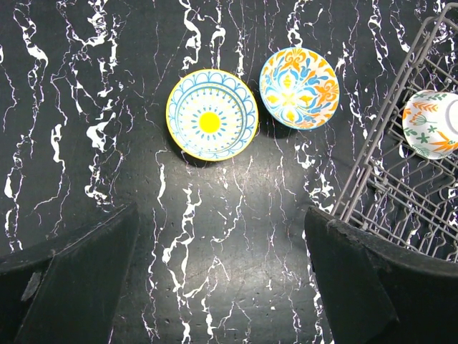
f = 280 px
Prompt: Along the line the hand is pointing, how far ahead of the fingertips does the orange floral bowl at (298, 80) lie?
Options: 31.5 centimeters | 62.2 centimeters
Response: 31.5 centimeters

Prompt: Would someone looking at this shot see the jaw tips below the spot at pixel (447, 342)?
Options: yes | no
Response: no

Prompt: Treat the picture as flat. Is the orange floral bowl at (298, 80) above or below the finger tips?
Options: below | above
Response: above

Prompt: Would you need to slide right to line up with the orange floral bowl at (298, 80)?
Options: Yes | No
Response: Yes

